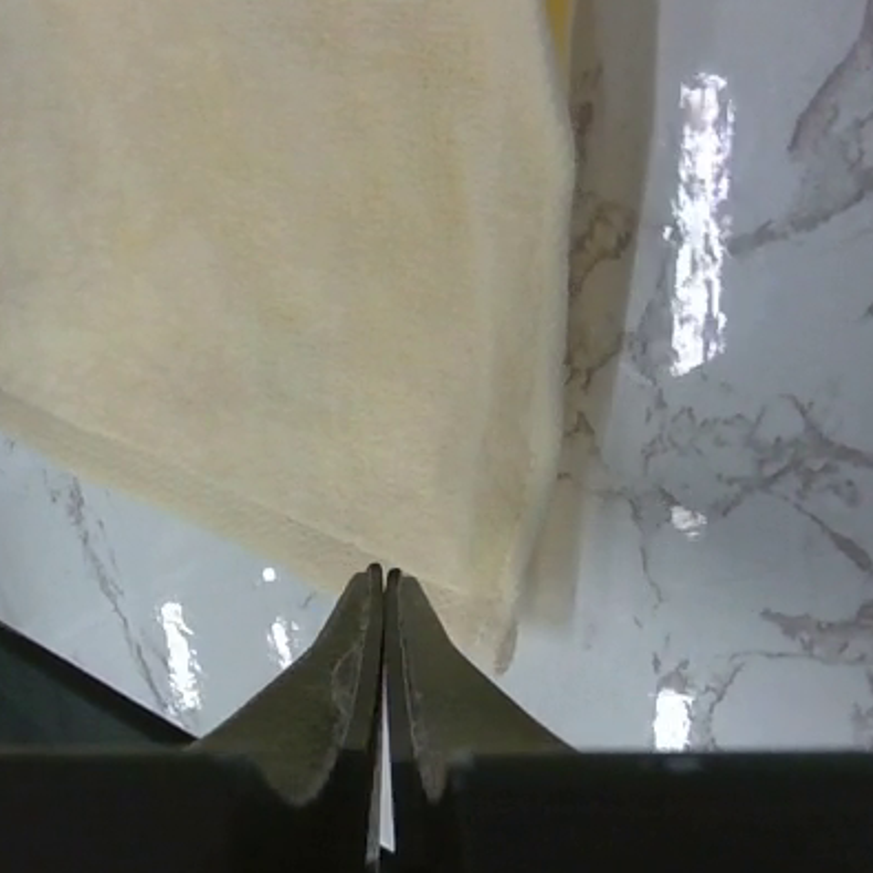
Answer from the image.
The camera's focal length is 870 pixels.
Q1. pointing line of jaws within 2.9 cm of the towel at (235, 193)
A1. No.

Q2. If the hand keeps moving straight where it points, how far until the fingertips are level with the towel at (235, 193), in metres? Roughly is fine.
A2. About 0.09 m.

